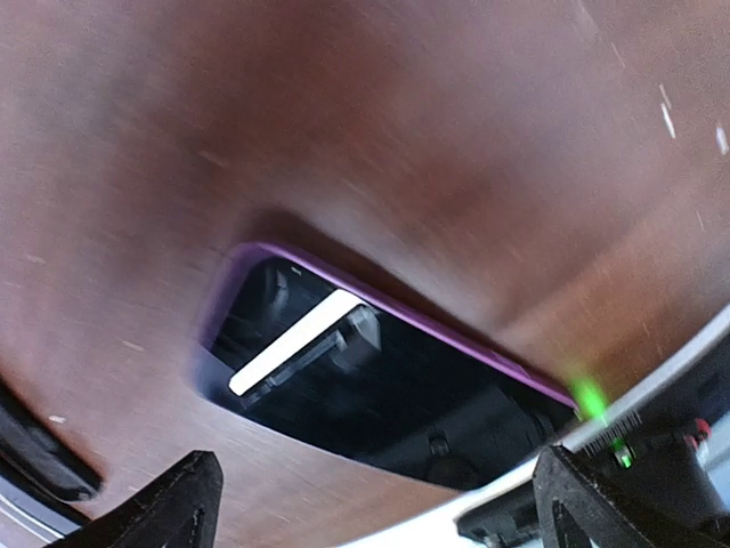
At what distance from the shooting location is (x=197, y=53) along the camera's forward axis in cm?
8.7

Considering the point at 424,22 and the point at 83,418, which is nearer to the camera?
the point at 424,22

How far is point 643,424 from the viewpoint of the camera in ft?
0.465

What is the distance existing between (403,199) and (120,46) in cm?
9.7

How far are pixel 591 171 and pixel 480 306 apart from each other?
0.185 ft

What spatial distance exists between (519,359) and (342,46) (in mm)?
119

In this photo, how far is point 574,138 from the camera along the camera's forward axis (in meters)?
0.099

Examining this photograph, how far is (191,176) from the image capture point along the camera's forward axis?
0.102 meters

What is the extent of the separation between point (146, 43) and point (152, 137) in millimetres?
28

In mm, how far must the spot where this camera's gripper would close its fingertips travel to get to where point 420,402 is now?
47

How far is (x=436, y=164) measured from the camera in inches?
4.04

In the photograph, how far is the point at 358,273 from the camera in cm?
11.7

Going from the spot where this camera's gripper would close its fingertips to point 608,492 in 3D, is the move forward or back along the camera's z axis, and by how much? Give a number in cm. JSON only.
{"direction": "back", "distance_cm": 2.9}

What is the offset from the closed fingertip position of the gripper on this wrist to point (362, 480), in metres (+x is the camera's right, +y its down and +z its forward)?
(-0.006, 0.044, 0.072)

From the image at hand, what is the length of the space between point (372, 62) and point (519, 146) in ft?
0.153

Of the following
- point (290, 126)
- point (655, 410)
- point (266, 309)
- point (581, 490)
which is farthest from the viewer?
point (655, 410)

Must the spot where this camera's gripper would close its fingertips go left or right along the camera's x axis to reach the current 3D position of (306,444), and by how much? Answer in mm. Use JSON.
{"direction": "left", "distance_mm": 29}

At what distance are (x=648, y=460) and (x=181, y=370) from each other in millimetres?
204

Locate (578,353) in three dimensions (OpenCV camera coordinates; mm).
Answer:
(81, 32, 133)

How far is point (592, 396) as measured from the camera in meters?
0.146

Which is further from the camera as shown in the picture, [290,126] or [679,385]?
[679,385]

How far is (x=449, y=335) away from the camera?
0.412 feet

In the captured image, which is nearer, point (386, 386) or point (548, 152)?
point (548, 152)

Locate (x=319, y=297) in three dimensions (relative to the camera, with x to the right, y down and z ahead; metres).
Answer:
(-0.015, 0.008, 0.117)

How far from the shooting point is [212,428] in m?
0.148

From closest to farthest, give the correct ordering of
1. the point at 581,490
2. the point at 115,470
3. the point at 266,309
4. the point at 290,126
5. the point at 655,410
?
the point at 581,490, the point at 290,126, the point at 266,309, the point at 655,410, the point at 115,470

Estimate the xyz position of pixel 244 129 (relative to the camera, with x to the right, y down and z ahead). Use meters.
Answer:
(-0.034, -0.039, 0.097)
